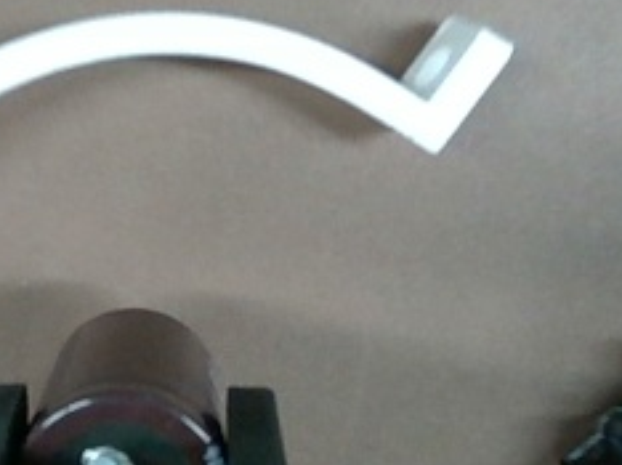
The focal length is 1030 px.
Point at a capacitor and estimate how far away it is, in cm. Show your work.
Position in the image: (123, 455)
Edges: (22, 457), (227, 457)
Apparent size = 227 − 22 = 205 px
Actual size ≈ 2.8 cm
Depth = focal length × actual size / apparent size = 1030 × 2.8 / 205 = 14.1 cm
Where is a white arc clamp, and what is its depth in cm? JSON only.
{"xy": [426, 104], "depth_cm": 19.3}
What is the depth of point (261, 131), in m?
0.215
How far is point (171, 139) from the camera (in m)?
0.213
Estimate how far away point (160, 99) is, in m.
0.213
